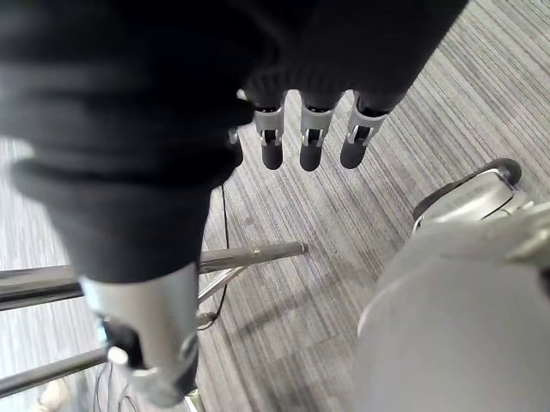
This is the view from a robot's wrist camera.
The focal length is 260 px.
(1) Range to the spot at pixel (392, 293)?
1. 41.5 cm
2. 90.3 cm
3. 8.8 cm
4. 19.1 cm
Solution: 4
(2) The spot at pixel (170, 317) and the spot at pixel (365, 197): which of them is farther from the lens?
1. the spot at pixel (365, 197)
2. the spot at pixel (170, 317)
Solution: 1
(3) Need to know if the spot at pixel (366, 46) is further from the camera than the spot at pixel (182, 337).
1. No
2. Yes
Solution: 1
(4) Estimate the camera's range to the spot at pixel (449, 150).
1. 13.9 cm
2. 52.7 cm
3. 27.1 cm
Solution: 2
(5) Please tell me the depth of the spot at pixel (248, 62) as seen from the camera.
1. 5.4 cm
2. 2.7 cm
Solution: 1
